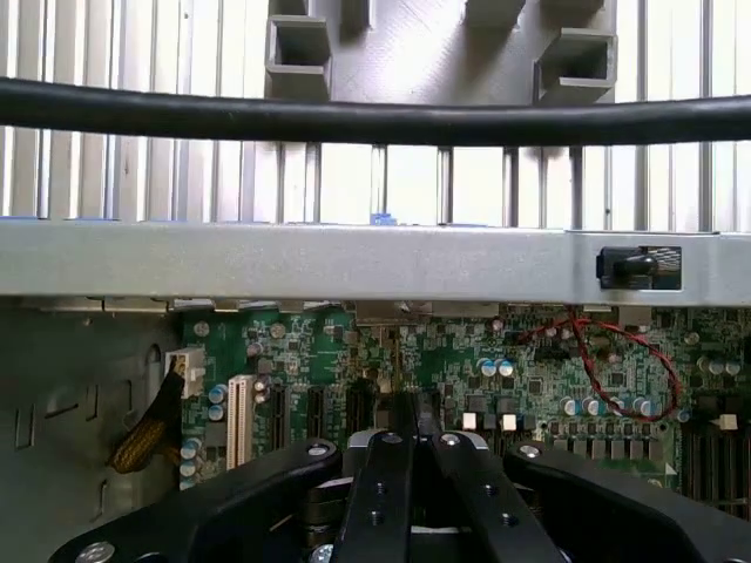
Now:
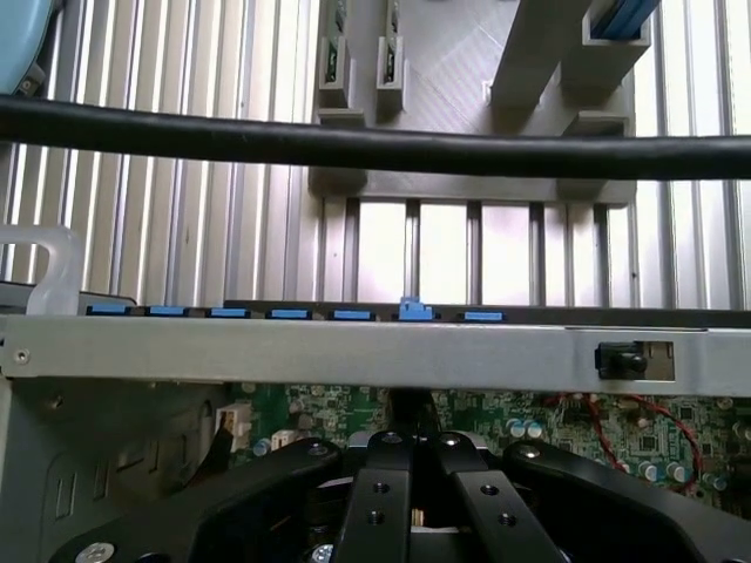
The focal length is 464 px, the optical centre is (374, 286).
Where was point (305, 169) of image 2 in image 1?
[260, 91]
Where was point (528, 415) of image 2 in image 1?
[499, 354]
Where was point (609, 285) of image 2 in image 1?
[583, 221]
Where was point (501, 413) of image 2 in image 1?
[472, 353]
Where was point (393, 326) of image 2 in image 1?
[371, 230]
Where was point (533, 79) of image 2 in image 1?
out of view
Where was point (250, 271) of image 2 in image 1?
[200, 203]
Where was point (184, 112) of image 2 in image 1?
[117, 20]
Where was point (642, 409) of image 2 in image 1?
[612, 346]
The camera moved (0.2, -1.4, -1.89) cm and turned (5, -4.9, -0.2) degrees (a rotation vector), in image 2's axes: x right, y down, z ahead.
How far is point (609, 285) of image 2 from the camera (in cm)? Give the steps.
Match in image 1: (583, 221)
Lens distortion: small
Without the rotation = (583, 221) rotated by (-5, 4.9, 0.2) degrees = (631, 261)
Shift in y = 261 - 285 = -24 px
Pixels from centre = 261 - 286 = -25 px
Depth = (focal length * move down - pixels from centre * move ahead) / shift = (464 * (-1.4) - (-25) * (-1.89)) / (-24) = (-649.6 - 47.25) / (-24) = -696.85 / (-24) = 29.0 cm
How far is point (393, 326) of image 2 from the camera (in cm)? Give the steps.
Match in image 1: (371, 230)
Lens distortion: small
Without the rotation = (371, 230) rotated by (-5, 4.9, 0.2) degrees = (411, 271)
Shift in y = 271 - 326 = -55 px
Pixels from centre = 271 - 286 = -15 px
Depth = (focal length * move down - pixels from centre * move ahead) / shift = (464 * (-1.4) - (-15) * (-1.89)) / (-55) = (-649.6 - 28.35) / (-55) = -677.95 / (-55) = 12.3 cm
